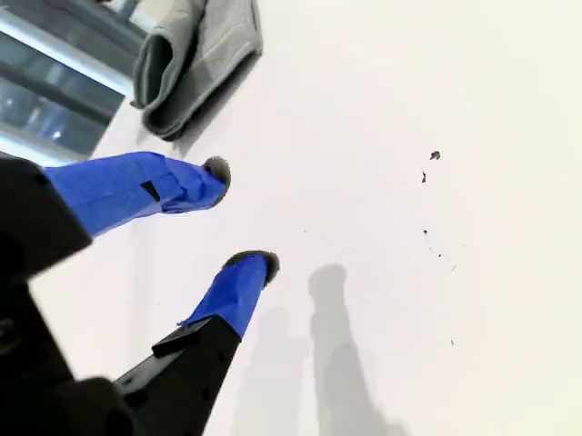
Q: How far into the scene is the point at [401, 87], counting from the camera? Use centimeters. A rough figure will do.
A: Roughly 18 cm.
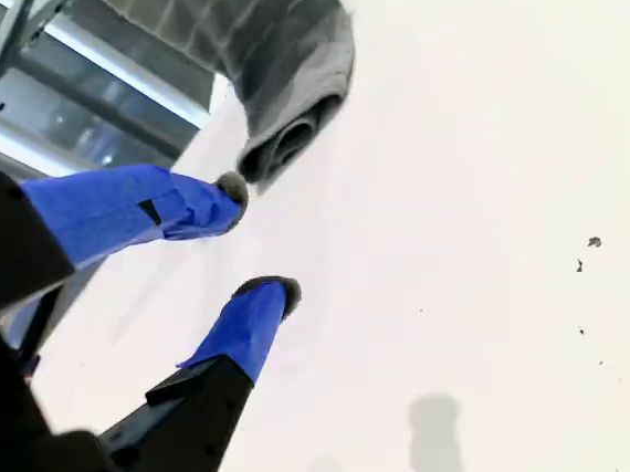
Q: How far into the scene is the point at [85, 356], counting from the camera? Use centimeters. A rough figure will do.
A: Roughly 59 cm.
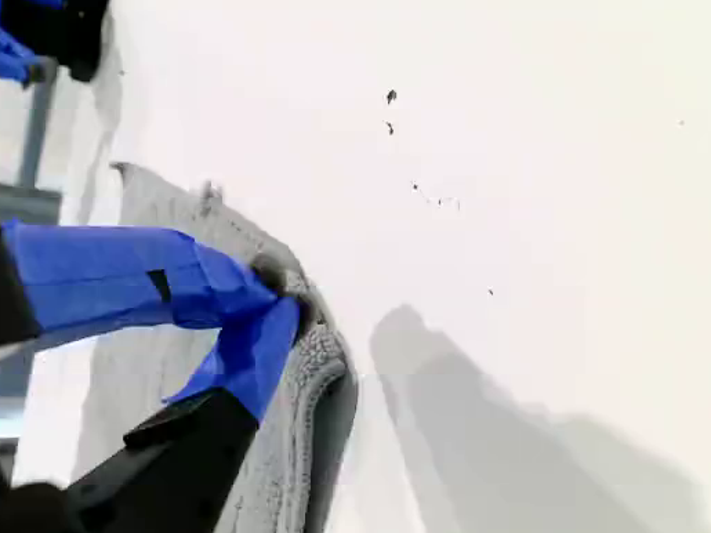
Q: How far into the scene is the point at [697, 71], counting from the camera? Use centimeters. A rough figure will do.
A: Roughly 10 cm.
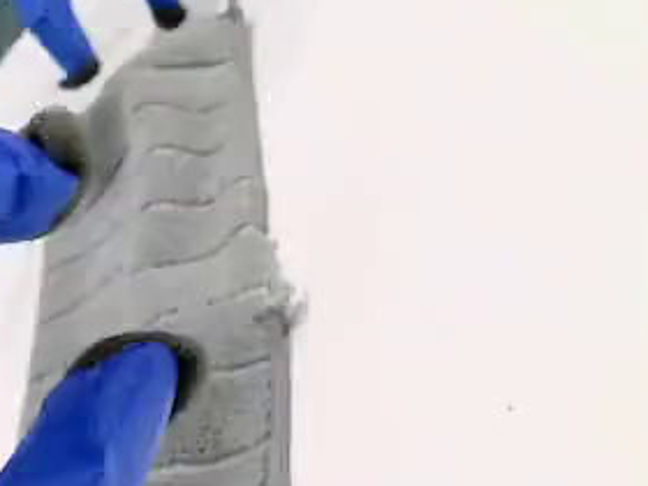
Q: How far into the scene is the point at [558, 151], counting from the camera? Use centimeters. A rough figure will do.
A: Roughly 24 cm.
